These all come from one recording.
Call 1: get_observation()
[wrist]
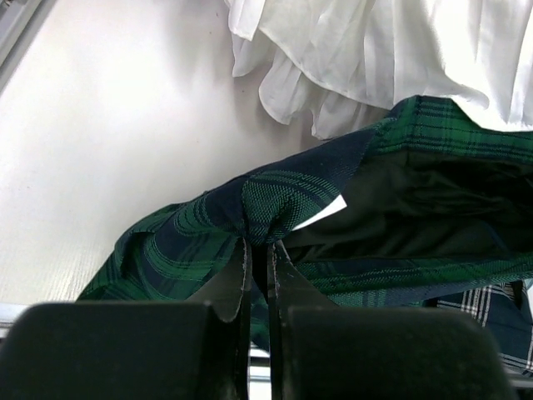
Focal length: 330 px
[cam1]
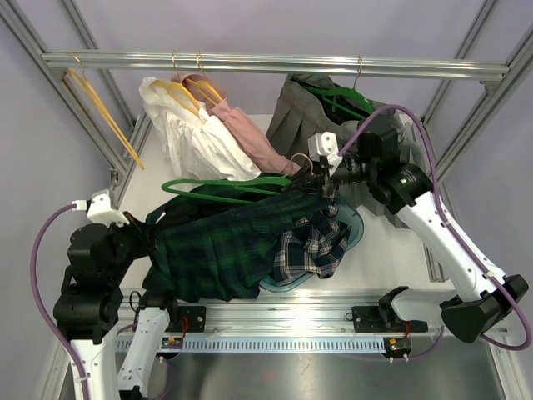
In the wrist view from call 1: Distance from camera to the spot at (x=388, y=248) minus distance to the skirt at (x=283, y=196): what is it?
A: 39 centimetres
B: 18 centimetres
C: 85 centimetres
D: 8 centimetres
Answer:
B
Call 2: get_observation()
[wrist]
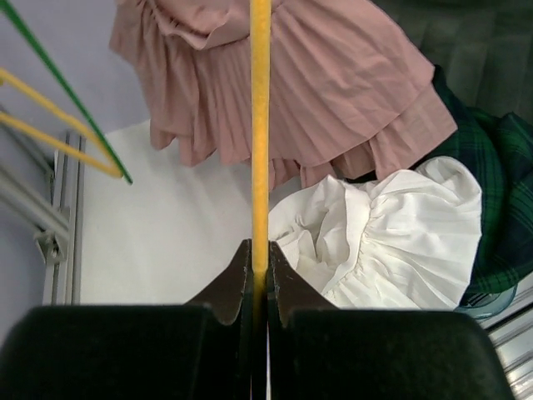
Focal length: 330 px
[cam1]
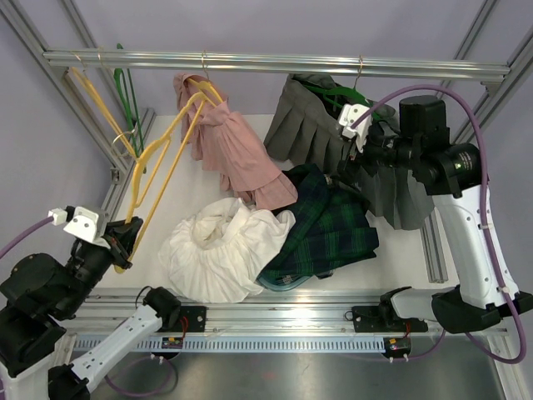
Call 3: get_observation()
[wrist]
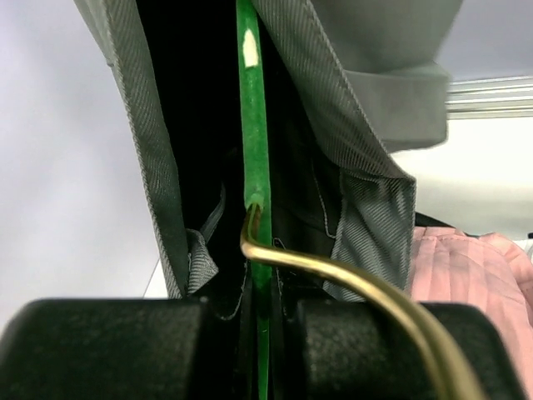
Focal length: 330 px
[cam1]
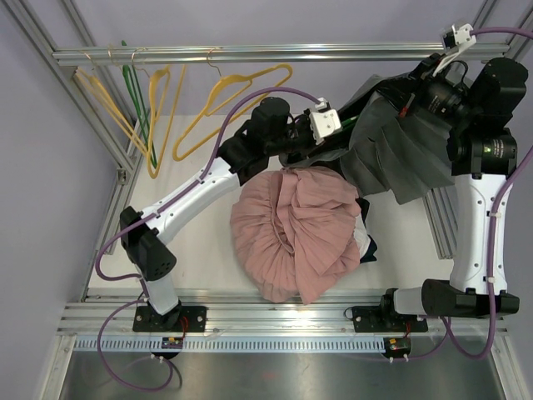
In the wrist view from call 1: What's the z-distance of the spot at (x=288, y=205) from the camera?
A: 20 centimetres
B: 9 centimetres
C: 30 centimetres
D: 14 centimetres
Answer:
D
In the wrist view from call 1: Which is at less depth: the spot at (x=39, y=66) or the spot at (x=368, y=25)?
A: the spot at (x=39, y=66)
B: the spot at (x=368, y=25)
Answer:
B
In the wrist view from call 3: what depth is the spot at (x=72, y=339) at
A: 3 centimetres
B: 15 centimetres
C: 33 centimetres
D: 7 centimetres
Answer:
A
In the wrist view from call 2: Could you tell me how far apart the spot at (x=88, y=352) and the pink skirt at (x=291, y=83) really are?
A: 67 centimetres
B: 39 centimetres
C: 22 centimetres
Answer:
B
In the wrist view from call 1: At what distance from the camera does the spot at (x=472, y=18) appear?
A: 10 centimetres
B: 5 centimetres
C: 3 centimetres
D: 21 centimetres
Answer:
D
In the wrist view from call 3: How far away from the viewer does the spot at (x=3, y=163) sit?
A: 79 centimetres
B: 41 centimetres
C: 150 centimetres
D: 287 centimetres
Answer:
B
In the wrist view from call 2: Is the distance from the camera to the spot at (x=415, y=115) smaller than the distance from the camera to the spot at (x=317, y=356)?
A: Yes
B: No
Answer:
B
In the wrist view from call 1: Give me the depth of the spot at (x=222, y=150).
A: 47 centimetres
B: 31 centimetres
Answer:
A
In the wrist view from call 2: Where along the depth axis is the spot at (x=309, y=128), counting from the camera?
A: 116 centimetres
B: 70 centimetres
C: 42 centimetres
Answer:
C
